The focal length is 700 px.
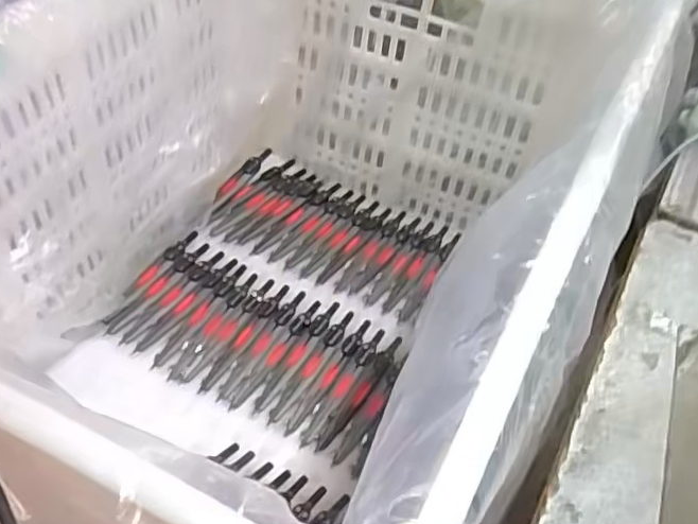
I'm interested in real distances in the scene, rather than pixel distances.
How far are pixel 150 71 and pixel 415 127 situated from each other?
23.3 cm

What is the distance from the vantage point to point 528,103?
591 millimetres

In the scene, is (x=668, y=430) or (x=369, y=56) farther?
(x=369, y=56)

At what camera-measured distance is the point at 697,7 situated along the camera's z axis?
0.792 m

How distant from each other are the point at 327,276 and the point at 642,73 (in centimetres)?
29.7

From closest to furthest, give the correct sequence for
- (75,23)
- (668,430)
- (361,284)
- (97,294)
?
(668,430) → (75,23) → (97,294) → (361,284)

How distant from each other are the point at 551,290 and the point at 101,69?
34.2 cm

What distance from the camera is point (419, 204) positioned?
68.7 centimetres

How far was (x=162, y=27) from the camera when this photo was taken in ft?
1.778

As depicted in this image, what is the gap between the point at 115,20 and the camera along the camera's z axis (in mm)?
488

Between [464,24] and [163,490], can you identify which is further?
[464,24]

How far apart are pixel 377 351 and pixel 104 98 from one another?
0.278m

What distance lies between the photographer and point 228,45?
596 millimetres

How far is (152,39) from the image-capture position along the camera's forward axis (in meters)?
0.533

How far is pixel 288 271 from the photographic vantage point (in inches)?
24.68

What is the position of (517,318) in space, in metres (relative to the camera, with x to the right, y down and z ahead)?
(0.066, 0.024, 0.286)

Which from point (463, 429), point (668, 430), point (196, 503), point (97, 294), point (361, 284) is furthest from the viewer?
point (361, 284)

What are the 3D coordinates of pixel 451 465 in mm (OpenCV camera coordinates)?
(35, 70, 236)

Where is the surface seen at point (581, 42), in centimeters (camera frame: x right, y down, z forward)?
(16.6, -15.4, 55.2)

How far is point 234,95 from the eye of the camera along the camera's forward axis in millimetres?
597

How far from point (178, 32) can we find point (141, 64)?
4.8 centimetres

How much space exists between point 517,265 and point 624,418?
0.126 m
